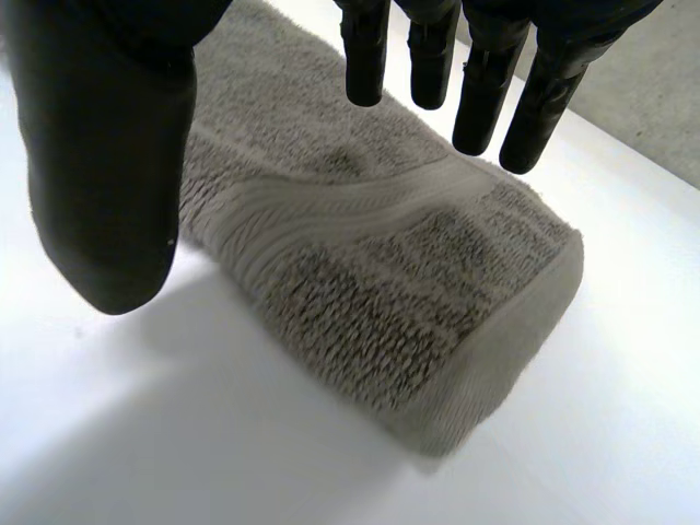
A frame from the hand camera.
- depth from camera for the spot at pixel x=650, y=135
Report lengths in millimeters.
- approximately 532 millimeters
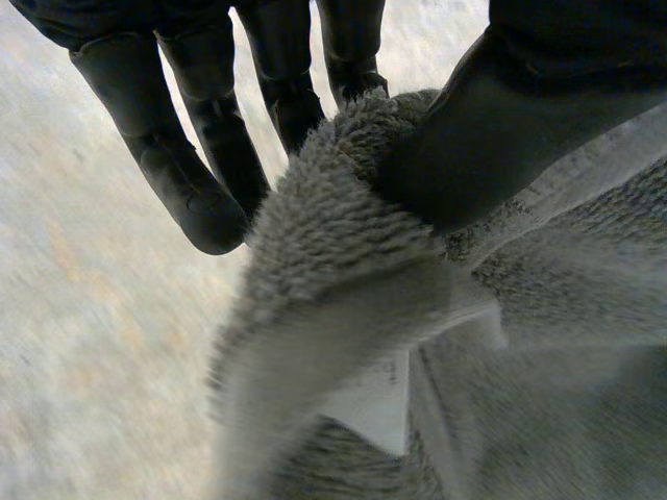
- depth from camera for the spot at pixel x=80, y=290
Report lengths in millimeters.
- approximately 621 millimeters
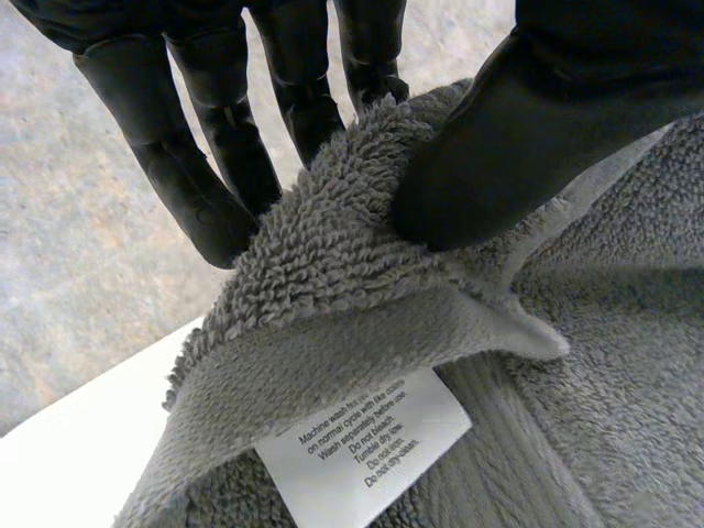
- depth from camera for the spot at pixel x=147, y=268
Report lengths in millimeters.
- approximately 553 millimeters
